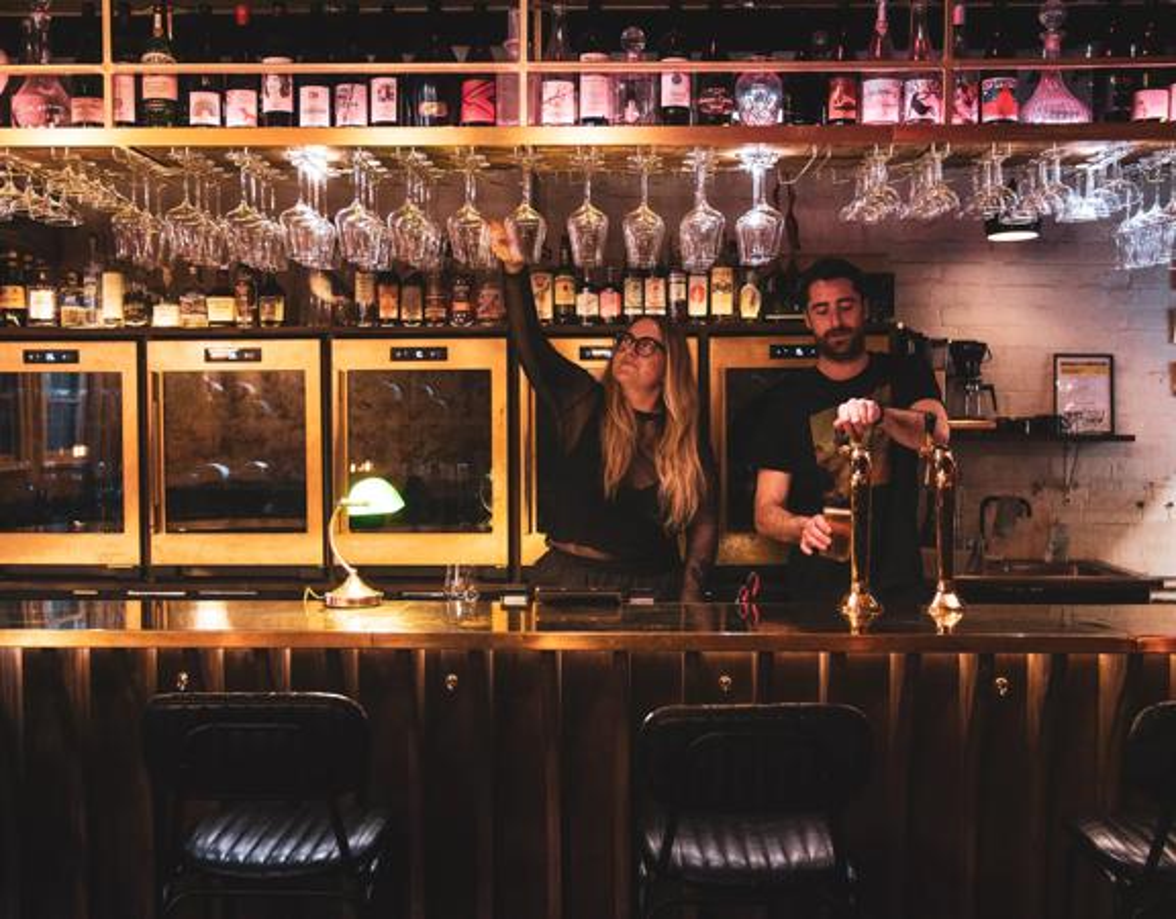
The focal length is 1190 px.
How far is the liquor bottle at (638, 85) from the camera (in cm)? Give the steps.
Opposite edges: (634, 25), (636, 124)
True size ≈ 29.1 cm
Size in the image = √((636 - 634)² + (124 - 25)²) = 99 px
Depth = focal length · true size / size in the image = 1190 · 29.1 / 99 = 349.8 cm
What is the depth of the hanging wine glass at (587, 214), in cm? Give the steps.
Opposite edges: (588, 150), (587, 273)
True size ≈ 33.1 cm
Size in the image = √((588 - 587)² + (273 - 150)²) = 123 px
Depth = focal length · true size / size in the image = 1190 · 33.1 / 123 = 320.2 cm
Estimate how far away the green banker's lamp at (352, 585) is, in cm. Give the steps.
Opposite edges: (374, 475), (343, 609)
True size ≈ 35.9 cm
Size in the image = √((374 - 343)² + (609 - 475)²) = 138 px
Depth = focal length · true size / size in the image = 1190 · 35.9 / 138 = 309.6 cm
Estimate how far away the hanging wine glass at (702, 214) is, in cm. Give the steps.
Opposite edges: (710, 152), (696, 274)
True size ≈ 33.0 cm
Size in the image = √((710 - 696)² + (274 - 152)²) = 123 px
Depth = focal length · true size / size in the image = 1190 · 33.0 / 123 = 319.3 cm
